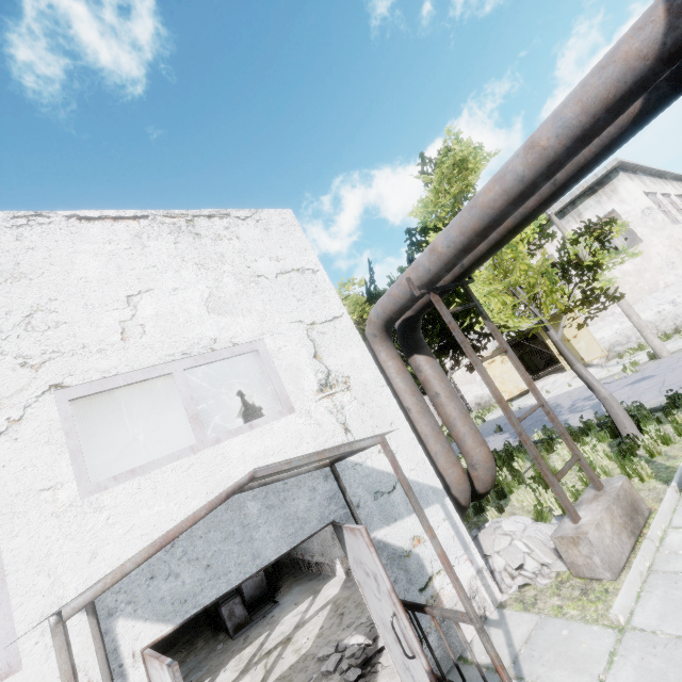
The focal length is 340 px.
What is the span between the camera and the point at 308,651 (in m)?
6.42

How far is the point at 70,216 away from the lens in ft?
16.8

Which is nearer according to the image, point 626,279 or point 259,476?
point 259,476

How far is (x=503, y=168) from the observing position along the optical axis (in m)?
4.49

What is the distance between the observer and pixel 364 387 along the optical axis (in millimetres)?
6008

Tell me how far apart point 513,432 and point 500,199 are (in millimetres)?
14782

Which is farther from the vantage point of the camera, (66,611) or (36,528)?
(36,528)

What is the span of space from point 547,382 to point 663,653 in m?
25.5

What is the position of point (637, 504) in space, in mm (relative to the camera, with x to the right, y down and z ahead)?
(4688, 2584, 5387)

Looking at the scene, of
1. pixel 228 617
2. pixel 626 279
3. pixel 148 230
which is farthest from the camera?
pixel 626 279

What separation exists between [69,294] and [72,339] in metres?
0.69

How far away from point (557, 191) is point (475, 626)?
553cm

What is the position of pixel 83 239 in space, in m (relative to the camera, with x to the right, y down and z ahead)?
(-3.81, -1.51, 5.04)

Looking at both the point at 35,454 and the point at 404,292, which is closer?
the point at 35,454

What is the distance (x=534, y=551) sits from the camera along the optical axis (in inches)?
223

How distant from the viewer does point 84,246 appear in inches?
197

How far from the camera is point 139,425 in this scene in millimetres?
12203

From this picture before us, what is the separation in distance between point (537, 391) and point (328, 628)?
20.4 ft

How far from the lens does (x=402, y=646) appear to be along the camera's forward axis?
3445 millimetres

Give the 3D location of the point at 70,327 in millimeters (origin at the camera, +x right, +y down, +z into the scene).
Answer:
(-3494, -172, 4410)

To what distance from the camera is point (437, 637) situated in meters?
4.58

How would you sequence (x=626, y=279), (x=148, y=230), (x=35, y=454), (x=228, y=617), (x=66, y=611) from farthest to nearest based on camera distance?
(x=626, y=279), (x=228, y=617), (x=148, y=230), (x=35, y=454), (x=66, y=611)

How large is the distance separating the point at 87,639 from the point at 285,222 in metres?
6.69
